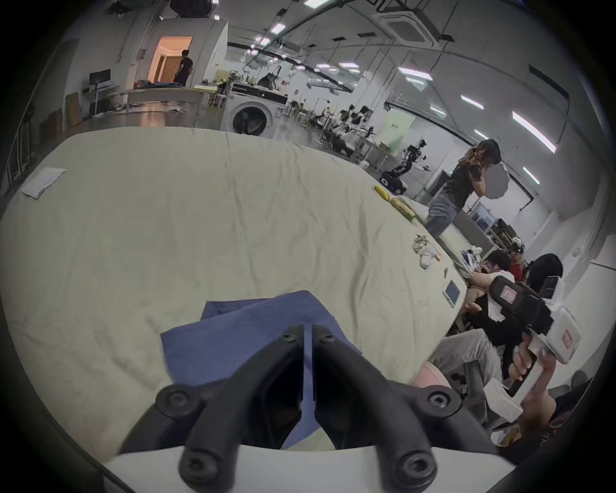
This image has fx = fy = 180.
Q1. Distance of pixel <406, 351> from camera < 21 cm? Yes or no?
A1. No.

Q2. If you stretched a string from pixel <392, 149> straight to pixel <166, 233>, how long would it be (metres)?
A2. Approximately 5.768 m.

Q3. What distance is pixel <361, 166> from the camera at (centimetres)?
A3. Approximately 432.5 cm.

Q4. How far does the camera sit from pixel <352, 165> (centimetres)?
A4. Approximately 120.1 cm.

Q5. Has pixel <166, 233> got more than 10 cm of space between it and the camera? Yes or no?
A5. Yes.

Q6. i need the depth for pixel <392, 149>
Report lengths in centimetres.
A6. Approximately 448.1 cm.

